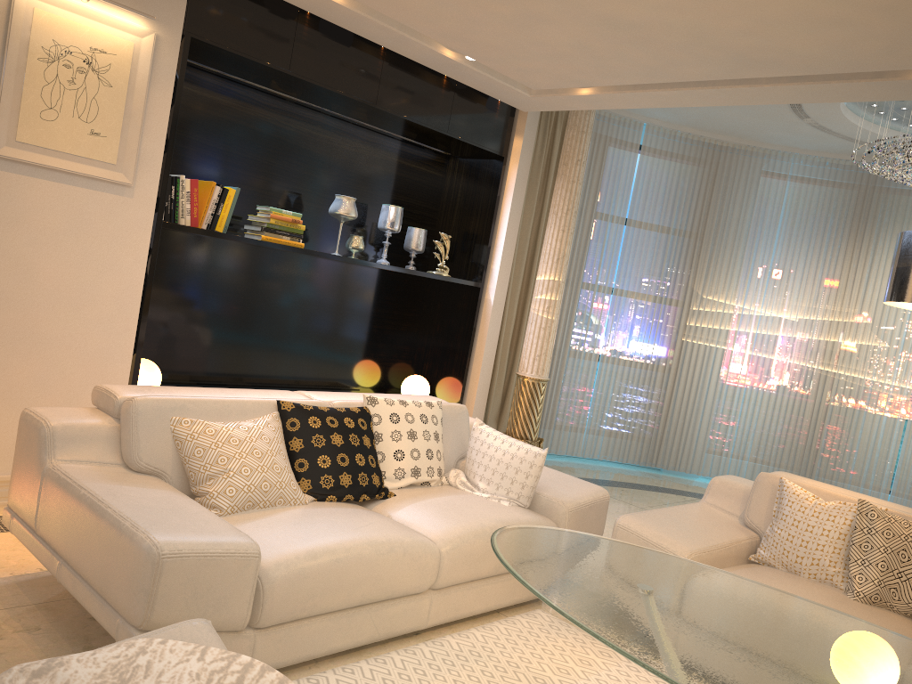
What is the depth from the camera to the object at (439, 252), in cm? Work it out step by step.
Opposite edges: (444, 232), (438, 274)
Real size parallel to the image plane ≈ 29.3 cm
Size in pixels = √((444 - 438)² + (274 - 232)²) = 42 px
Focal length ≈ 790 px
Depth = focal length × real size / size in pixels = 790 × 29.3 / 42 = 551.1 cm
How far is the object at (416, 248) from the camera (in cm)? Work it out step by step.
Opposite edges: (417, 227), (409, 269)
Real size parallel to the image plane ≈ 30.8 cm
Size in pixels = √((417 - 409)² + (269 - 227)²) = 43 px
Depth = focal length × real size / size in pixels = 790 × 30.8 / 43 = 565.9 cm
